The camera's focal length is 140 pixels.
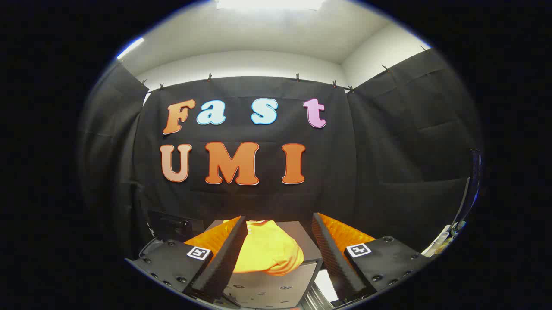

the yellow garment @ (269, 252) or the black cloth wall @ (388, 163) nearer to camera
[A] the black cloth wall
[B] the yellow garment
[B]
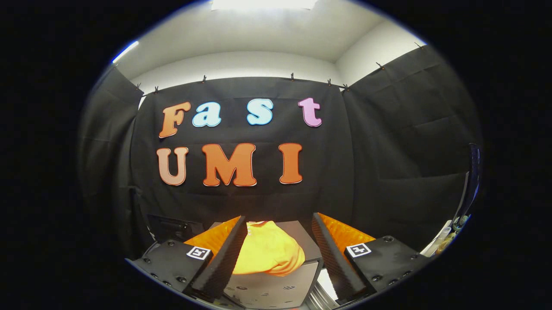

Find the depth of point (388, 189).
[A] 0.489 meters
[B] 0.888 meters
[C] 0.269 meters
[B]
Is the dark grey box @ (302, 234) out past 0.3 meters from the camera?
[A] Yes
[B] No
[A]
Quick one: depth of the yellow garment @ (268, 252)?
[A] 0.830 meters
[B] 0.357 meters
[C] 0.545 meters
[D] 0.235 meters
[B]
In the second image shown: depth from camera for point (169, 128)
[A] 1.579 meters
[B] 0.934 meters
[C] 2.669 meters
[B]
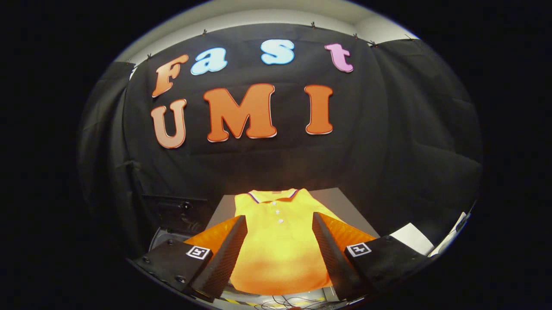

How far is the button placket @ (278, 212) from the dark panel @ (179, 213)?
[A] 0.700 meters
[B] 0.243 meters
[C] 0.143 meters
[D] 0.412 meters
[D]
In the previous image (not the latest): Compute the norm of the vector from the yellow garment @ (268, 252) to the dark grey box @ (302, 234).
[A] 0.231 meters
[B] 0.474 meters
[A]
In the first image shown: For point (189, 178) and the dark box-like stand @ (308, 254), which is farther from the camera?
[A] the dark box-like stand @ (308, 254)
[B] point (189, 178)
[B]
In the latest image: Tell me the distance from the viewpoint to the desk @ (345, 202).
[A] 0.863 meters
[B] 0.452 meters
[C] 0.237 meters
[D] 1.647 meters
[B]
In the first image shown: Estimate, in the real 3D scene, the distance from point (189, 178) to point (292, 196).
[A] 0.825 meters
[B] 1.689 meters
[A]
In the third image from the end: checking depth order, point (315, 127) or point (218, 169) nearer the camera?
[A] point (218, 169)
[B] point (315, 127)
[A]
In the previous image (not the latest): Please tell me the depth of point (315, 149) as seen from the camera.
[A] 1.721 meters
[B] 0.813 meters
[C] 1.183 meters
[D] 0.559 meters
[C]
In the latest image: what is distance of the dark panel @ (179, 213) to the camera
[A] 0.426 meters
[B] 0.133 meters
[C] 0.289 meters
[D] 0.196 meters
[A]
